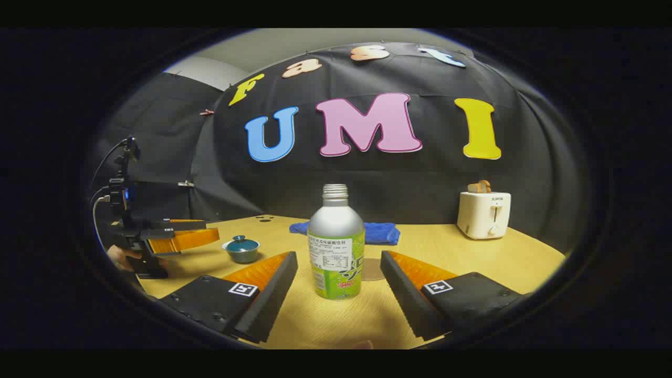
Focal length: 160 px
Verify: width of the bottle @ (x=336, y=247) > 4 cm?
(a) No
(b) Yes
b
